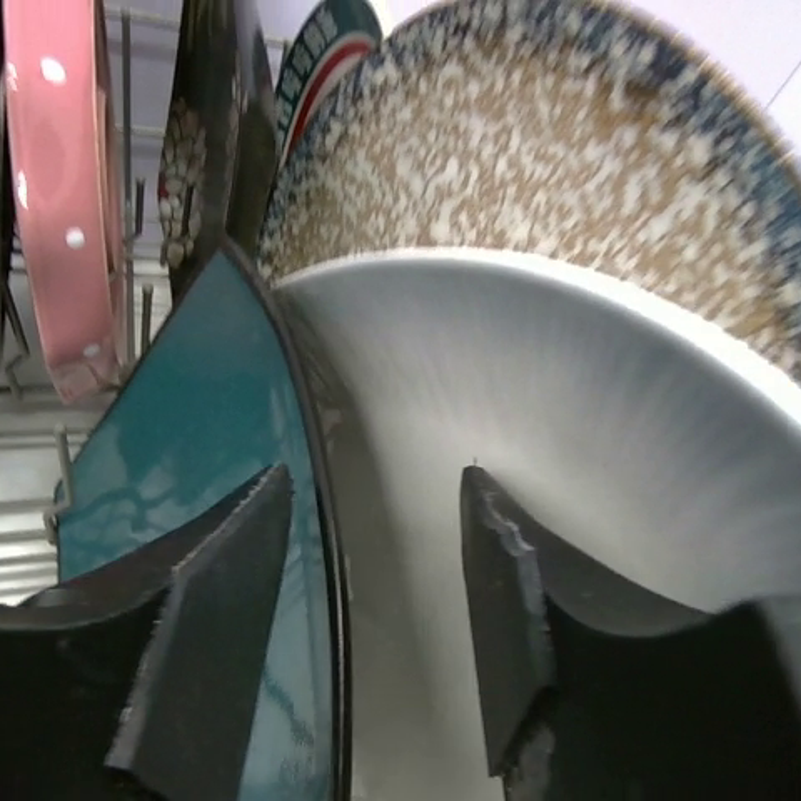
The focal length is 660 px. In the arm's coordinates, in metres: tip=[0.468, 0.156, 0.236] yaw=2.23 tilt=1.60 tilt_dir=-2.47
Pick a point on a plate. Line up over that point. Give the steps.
Plate: pixel (561, 129)
Spot straight below the gripper: (373, 482)
Offset right in the image ≈ 0.037 m
Offset up in the image ≈ 0.087 m
Image right, in the arm's axes = (cos(yaw), sin(yaw)) = (cos(2.23), sin(2.23)) = (-0.612, 0.790)
Image up, in the arm's axes = (-sin(yaw), cos(yaw)) = (-0.790, -0.612)
Move = offset right · image right + offset up · image up = 0.037 · (-0.612, 0.790) + 0.087 · (-0.790, -0.612) = (-0.091, -0.024) m
Target = tip + move = (0.468, 0.156) + (-0.091, -0.024) = (0.377, 0.132) m
Distance to move = √((-0.091)² + (-0.024)²) = 0.094 m
Lined up before the move (within 0.02 m)? 0.094 ≥ 0.02, so no
